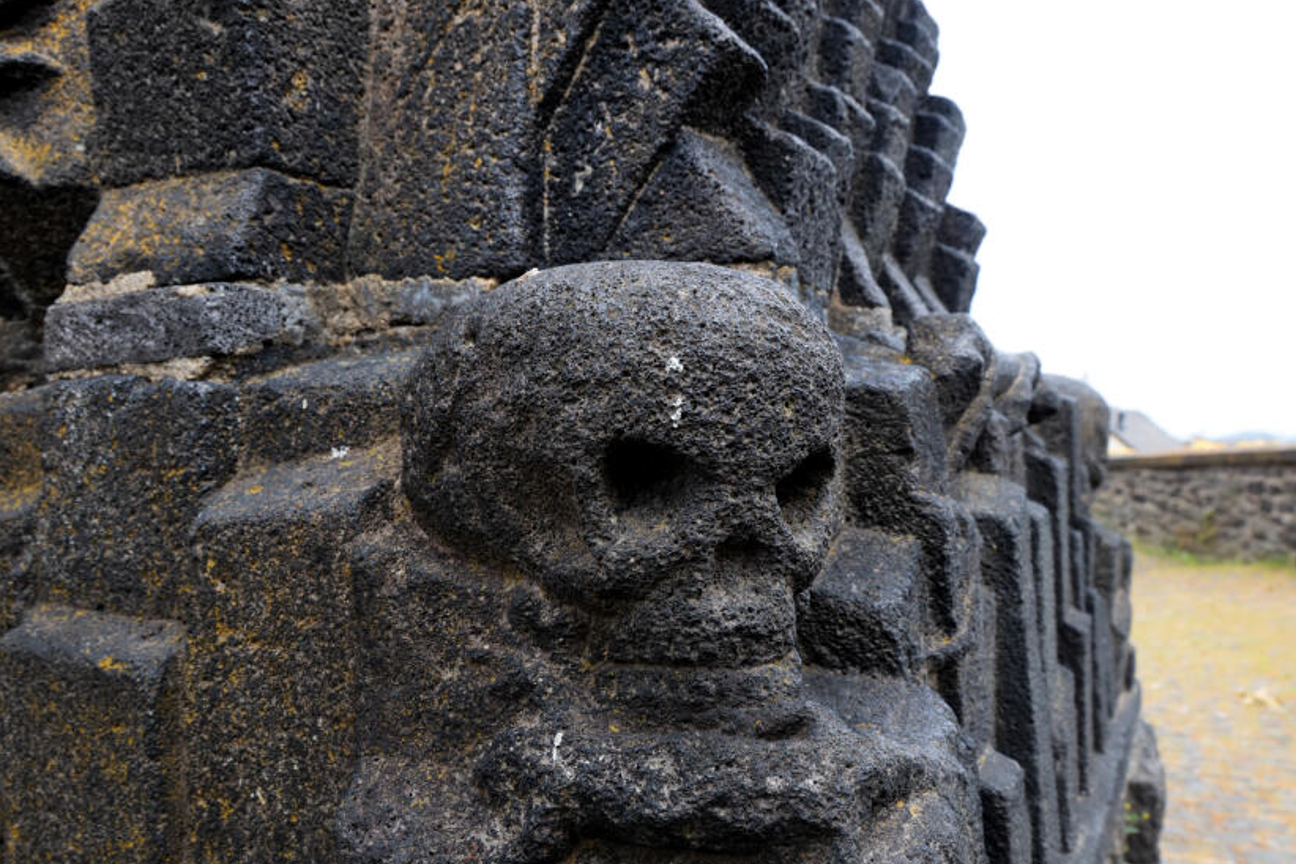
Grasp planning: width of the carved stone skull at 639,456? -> approximately 178 millimetres
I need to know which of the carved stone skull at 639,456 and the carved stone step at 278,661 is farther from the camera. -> the carved stone step
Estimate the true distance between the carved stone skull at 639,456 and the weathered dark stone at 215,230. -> approximately 303 millimetres
